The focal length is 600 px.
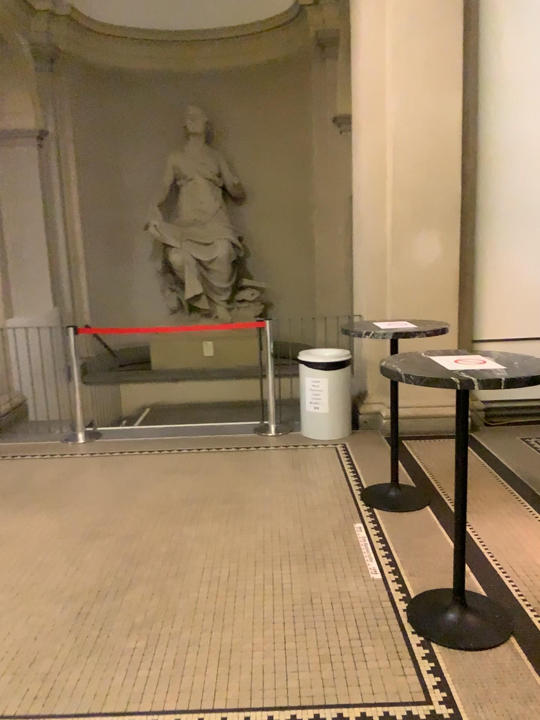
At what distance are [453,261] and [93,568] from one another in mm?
3602

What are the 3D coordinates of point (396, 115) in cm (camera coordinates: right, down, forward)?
(102, -189, 478)

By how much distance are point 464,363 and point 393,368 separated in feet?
0.92

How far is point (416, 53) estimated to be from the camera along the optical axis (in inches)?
185

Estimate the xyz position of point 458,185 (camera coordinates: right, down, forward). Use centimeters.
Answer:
(155, -136, 491)

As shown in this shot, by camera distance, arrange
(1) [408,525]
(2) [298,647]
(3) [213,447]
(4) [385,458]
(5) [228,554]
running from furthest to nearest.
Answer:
(3) [213,447]
(4) [385,458]
(1) [408,525]
(5) [228,554]
(2) [298,647]

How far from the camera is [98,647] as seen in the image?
246 centimetres

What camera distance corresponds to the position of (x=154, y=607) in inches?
107

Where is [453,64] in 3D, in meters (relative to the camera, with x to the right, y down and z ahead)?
(1.45, -2.27, 4.73)

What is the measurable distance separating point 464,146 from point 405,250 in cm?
96

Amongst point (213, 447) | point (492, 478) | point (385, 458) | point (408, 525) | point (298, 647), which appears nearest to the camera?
point (298, 647)

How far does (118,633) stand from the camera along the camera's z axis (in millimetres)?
2541

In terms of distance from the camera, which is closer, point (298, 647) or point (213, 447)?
point (298, 647)

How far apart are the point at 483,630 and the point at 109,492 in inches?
101

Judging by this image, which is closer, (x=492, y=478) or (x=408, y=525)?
(x=408, y=525)

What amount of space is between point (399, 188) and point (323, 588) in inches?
129

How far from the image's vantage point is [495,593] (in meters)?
2.72

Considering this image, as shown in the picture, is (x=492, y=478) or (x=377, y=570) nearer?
(x=377, y=570)

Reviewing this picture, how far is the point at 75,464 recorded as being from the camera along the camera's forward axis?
4.64m

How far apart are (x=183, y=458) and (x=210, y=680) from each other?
2559 millimetres

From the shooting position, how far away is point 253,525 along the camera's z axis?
11.5 ft

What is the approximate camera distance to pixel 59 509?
3826 mm

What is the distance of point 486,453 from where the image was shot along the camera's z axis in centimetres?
446
